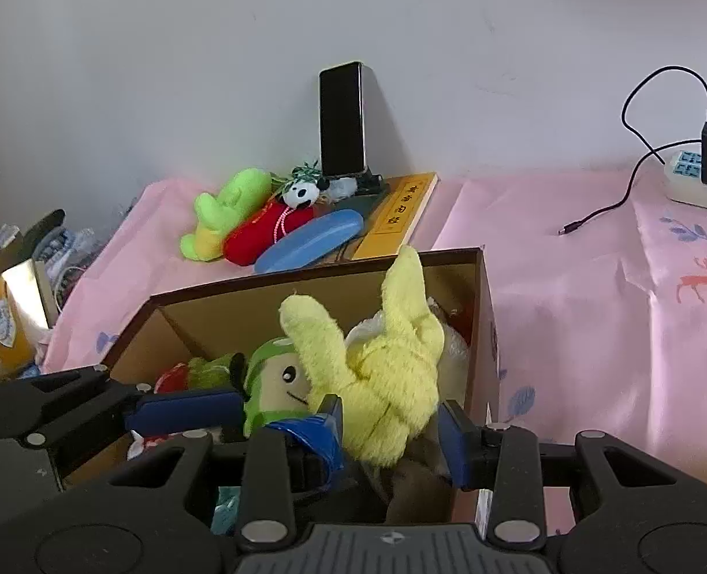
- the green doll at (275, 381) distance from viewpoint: 30.7 centimetres
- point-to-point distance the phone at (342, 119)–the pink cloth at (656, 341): 48.6 centimetres
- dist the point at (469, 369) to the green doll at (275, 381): 15.6 centimetres
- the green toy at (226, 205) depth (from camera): 66.8 centimetres
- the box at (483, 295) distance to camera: 25.4 centimetres
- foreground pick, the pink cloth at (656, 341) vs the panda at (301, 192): the pink cloth
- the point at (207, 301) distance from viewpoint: 38.7 centimetres
